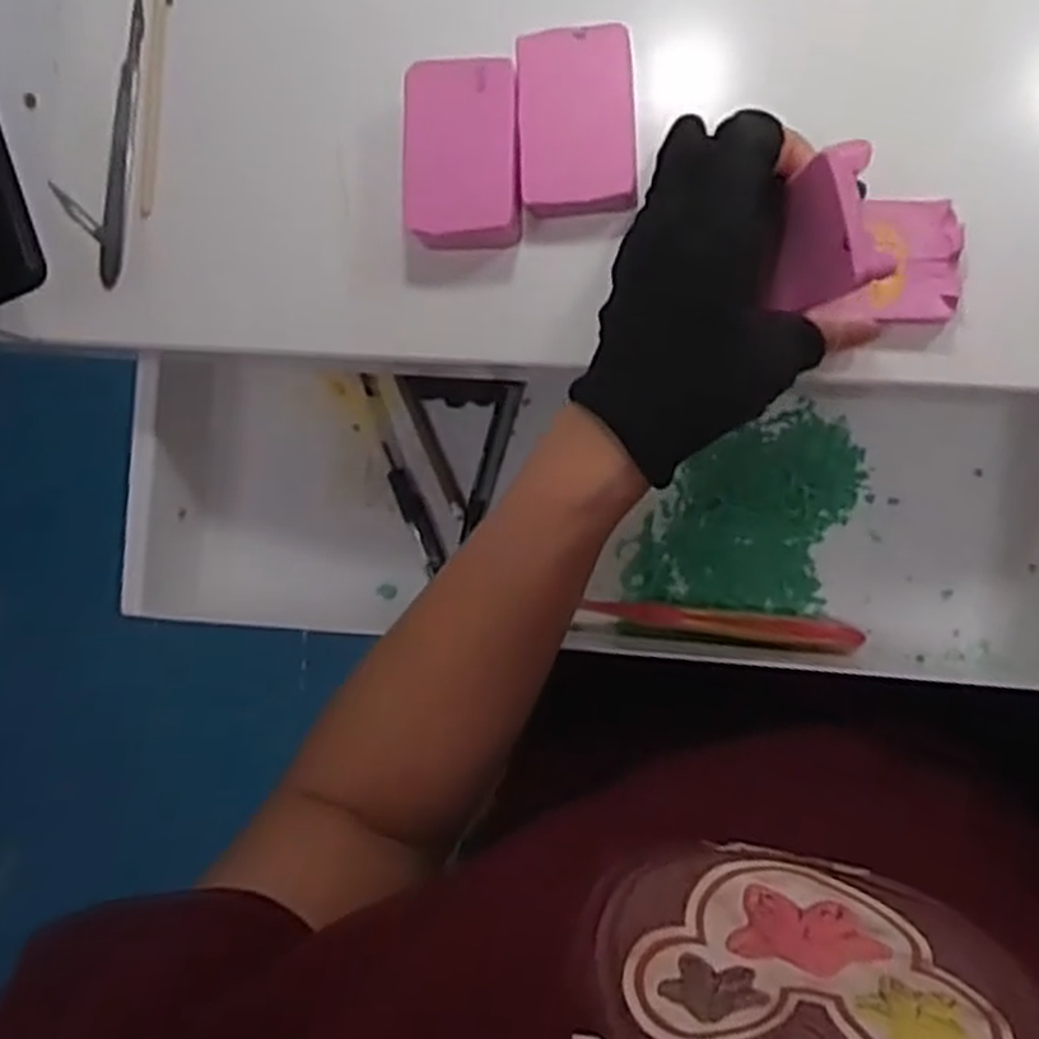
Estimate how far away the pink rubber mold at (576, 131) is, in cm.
38.4
